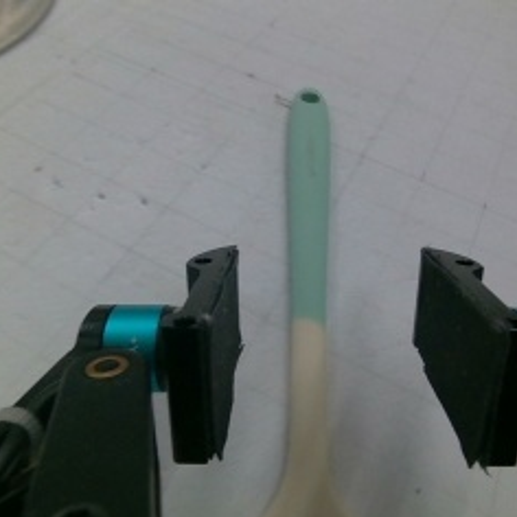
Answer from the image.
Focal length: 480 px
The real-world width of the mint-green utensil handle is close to 1.3 centimeters.
